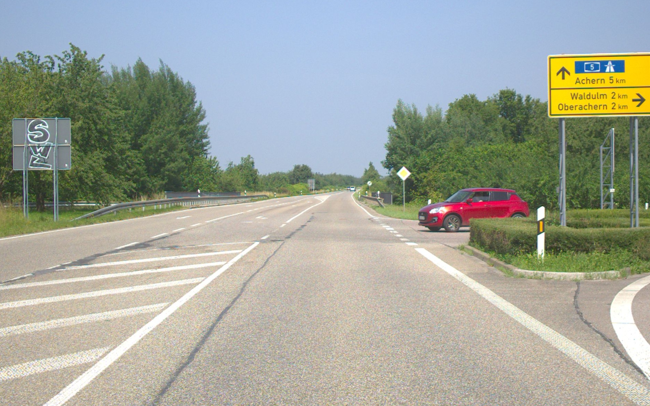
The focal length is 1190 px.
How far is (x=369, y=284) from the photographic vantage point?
18343 millimetres

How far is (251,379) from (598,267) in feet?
38.1

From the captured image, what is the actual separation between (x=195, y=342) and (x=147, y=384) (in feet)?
8.01

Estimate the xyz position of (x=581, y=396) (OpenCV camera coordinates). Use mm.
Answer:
(1875, 1410, 8722)

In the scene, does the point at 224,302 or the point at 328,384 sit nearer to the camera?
the point at 328,384

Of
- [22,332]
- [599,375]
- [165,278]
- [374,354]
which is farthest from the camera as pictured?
[165,278]

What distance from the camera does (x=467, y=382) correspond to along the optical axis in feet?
30.6

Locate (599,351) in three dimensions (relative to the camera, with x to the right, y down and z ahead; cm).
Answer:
(255, 137, 1108)

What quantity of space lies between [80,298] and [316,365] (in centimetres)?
668

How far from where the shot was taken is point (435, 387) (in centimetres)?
918

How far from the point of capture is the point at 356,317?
1400 centimetres

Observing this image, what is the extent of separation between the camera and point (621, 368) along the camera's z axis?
33.2ft

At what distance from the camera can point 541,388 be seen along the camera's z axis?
902cm

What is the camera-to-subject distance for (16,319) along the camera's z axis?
13497mm

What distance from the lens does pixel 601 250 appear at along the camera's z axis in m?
21.1

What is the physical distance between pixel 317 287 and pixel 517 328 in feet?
18.1

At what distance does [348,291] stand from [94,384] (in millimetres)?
8415

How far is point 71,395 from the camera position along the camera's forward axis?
8676 millimetres

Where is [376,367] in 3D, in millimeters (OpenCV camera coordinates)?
(435, 1385, 10064)

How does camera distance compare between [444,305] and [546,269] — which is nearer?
[444,305]

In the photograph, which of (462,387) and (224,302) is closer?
(462,387)

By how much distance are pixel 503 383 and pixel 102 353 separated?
3.73 metres

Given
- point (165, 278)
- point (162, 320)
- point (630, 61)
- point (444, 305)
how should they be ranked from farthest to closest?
point (630, 61) → point (165, 278) → point (444, 305) → point (162, 320)
